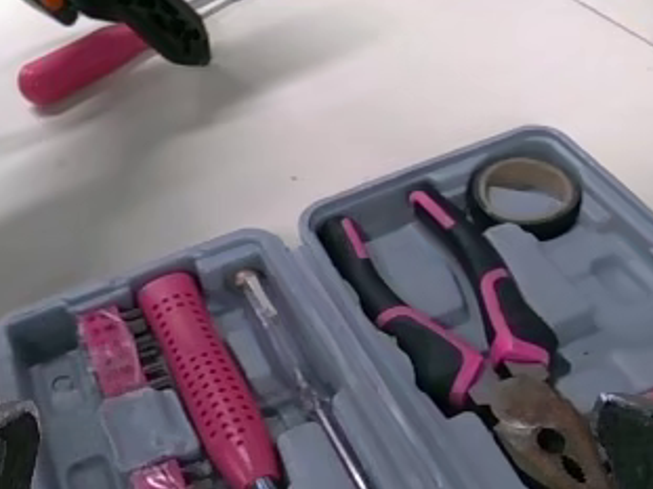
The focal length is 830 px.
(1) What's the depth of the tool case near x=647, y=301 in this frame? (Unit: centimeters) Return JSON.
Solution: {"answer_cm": 29}
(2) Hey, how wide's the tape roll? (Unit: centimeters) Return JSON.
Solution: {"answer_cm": 4}
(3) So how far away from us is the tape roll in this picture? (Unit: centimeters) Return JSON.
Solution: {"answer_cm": 34}
